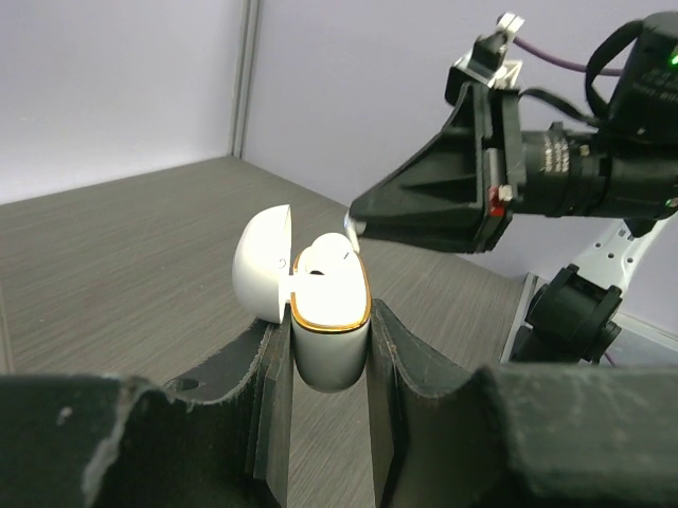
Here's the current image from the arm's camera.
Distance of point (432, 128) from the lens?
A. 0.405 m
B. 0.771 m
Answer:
B.
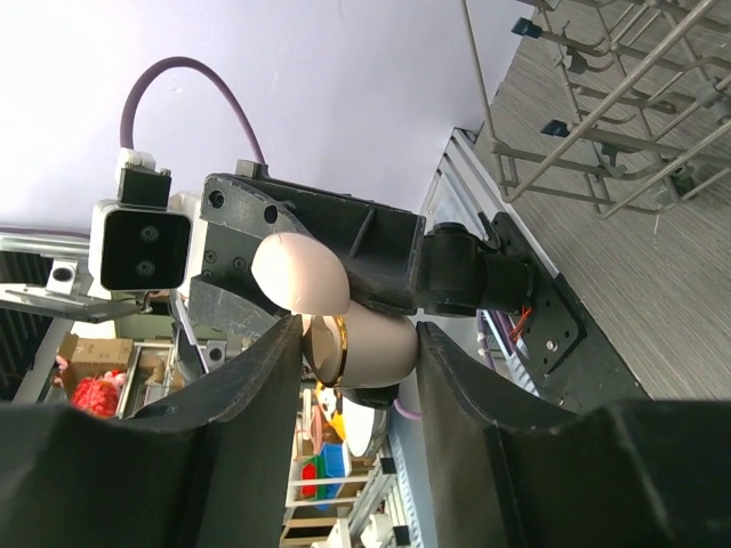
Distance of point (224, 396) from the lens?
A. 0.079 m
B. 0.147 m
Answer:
A.
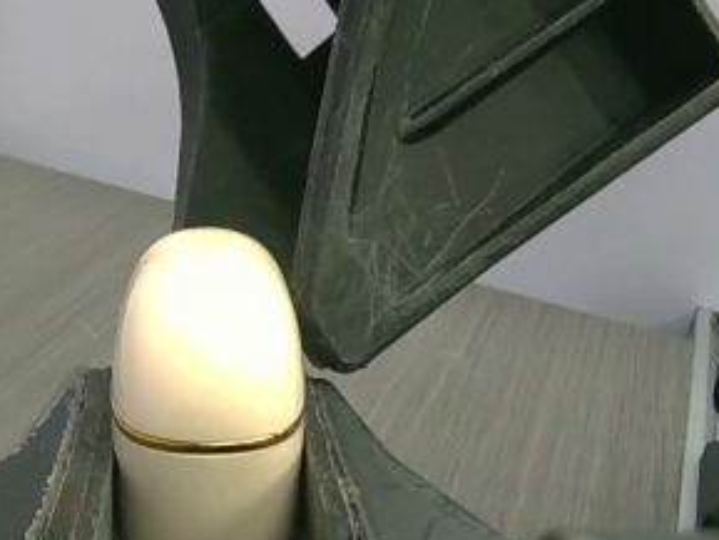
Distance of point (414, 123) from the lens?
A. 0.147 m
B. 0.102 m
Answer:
A.
